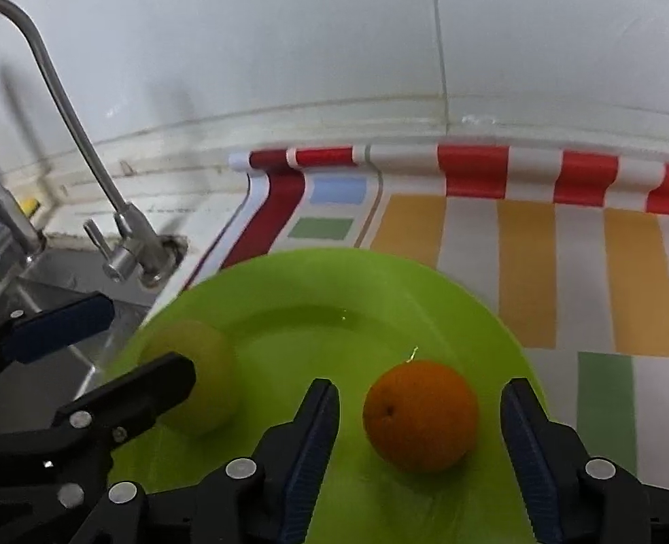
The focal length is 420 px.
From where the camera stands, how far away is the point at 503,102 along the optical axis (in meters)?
0.226

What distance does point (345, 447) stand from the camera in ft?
0.544

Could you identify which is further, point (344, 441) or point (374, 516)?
point (344, 441)

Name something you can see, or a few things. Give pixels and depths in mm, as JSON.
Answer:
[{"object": "yellow-green fruit", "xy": [207, 387], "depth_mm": 163}, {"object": "orange", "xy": [421, 415], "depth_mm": 131}, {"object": "striped mat", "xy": [652, 285], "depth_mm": 176}]

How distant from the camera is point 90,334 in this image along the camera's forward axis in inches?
6.68

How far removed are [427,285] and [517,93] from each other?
0.436ft

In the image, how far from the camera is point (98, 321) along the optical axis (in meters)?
0.172

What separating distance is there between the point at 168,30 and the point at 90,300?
0.215 m

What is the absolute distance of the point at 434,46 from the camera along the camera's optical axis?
217 mm

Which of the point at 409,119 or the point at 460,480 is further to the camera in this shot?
the point at 409,119

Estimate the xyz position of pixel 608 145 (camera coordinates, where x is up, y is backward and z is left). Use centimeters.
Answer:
(7.7, -20.1, -15.8)

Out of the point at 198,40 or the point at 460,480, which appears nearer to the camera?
the point at 460,480

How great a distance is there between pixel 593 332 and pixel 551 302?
28 mm

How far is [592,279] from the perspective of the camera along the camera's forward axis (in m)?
0.190

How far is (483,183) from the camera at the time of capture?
0.821 ft

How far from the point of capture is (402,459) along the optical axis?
13.4 cm

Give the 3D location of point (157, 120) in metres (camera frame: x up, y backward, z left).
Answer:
(0.133, -0.338, 0.165)

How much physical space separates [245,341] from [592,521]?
18.9 centimetres
